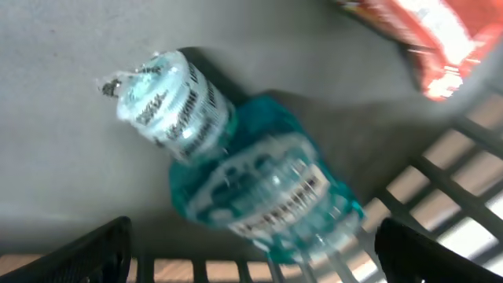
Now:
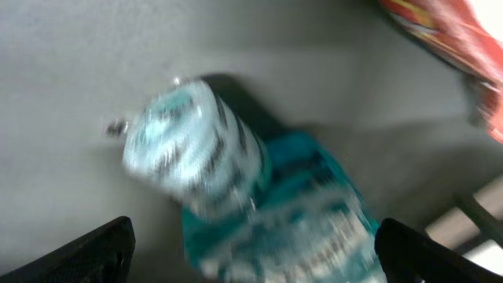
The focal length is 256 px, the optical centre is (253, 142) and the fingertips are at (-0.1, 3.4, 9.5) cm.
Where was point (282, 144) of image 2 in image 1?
[248, 107]
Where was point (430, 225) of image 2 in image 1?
[390, 184]
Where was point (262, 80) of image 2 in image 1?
[228, 54]
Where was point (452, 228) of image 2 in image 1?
[407, 184]
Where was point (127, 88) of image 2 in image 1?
[115, 60]
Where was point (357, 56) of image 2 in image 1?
[308, 34]
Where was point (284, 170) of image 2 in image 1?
[249, 126]
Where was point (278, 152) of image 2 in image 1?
[245, 112]
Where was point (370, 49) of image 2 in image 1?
[319, 28]
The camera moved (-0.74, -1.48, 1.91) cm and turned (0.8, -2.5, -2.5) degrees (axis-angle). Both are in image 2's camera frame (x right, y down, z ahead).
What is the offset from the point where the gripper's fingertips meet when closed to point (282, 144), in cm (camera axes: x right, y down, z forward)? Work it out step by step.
Same point in image 1: (248, 107)
Lens distortion: small
Corrected for the turn = (248, 107) rotated by (-0.8, 2.5, 2.5) degrees = (261, 111)
Parallax in y = 111 - 144 = -33 px
Pixels from centre = 111 - 142 = -31 px
Depth = (focal length · move down - pixels from centre · move ahead) / parallax = (256 · (-1.48) - (-31) · 1.91) / (-33) = (-378.88 - (-59.21)) / (-33) = -319.67 / (-33) = 9.7 cm
Right of the camera = (x - centre x) · depth / focal length = (282 - 253) · 9.7 / 256 = 1.1 cm
Down from the camera = (y - centre y) · depth / focal length = (144 - 142) · 9.7 / 256 = 0.1 cm
Offset = (right, down, depth) - fingertips = (1.1, 0.1, 9.7) - (-0.1, 3.4, 9.5) = (1.2, -3.3, 0.2) cm
Between the fingers? no
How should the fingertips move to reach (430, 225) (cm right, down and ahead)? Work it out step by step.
Same point in image 1: (390, 184)
Lens distortion: small
Corrected for the turn = (390, 184) rotated by (-0.8, 2.5, 2.5) degrees = (403, 195)
Parallax in y = 195 - 225 = -30 px
Pixels from centre = 195 - 142 = 53 px
Depth = (focal length · move down - pixels from centre · move ahead) / parallax = (256 · (-1.48) - 53 · 1.91) / (-30) = (-378.88 - 101.23) / (-30) = -480.11 / (-30) = 16.0 cm
Right of the camera ≈ 11.2 cm
Down from the camera ≈ 5.3 cm
Offset = (right, down, depth) - fingertips = (11.2, 5.3, 16.0) - (-0.1, 3.4, 9.5) = (11.3, 1.9, 6.5) cm
Between the fingers? no
